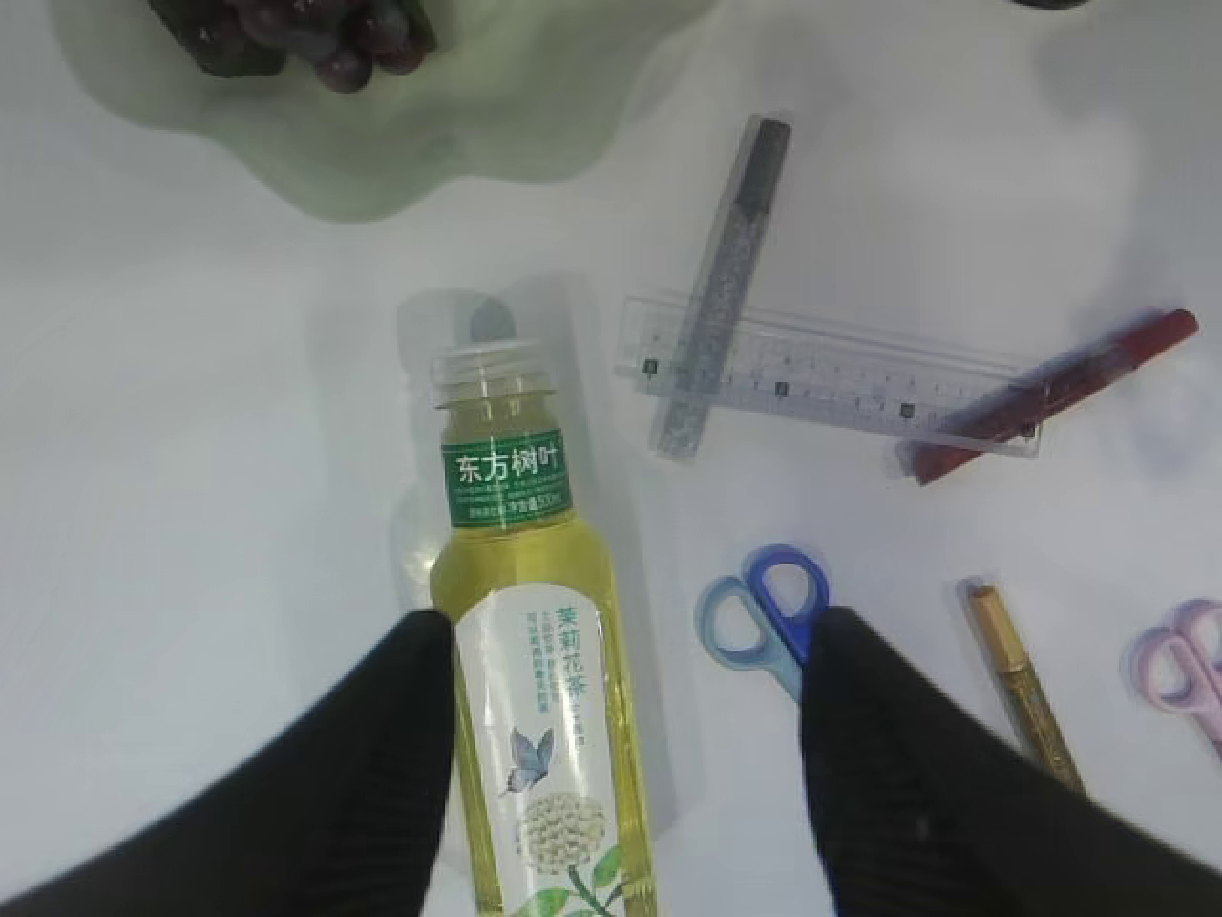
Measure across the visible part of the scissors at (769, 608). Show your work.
Actual span ≈ 5.0 cm
Opposite edges: (740, 669), (798, 550)
Span in the image = √((798 - 740)² + (669 - 550)²) = 132 px
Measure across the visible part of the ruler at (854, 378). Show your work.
Actual span ≈ 15.1 cm
Opposite edges: (617, 344), (997, 399)
Span in the image = √((997 - 617)² + (399 - 344)²) = 384 px
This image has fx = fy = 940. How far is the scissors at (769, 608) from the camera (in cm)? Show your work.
Depth = focal length · actual span / span in the image = 940 · 5.0 / 132 = 35.6 cm
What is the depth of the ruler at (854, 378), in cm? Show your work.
Depth = focal length · actual span / span in the image = 940 · 15.1 / 384 = 37.0 cm
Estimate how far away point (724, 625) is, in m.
0.36
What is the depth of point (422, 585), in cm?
34.3
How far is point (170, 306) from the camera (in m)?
0.32
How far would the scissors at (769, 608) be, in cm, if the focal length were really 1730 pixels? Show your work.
Depth = focal length · actual span / span in the image = 1730 · 5.0 / 132 = 65.5 cm
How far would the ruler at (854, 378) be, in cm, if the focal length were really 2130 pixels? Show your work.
Depth = focal length · actual span / span in the image = 2130 · 15.1 / 384 = 83.8 cm
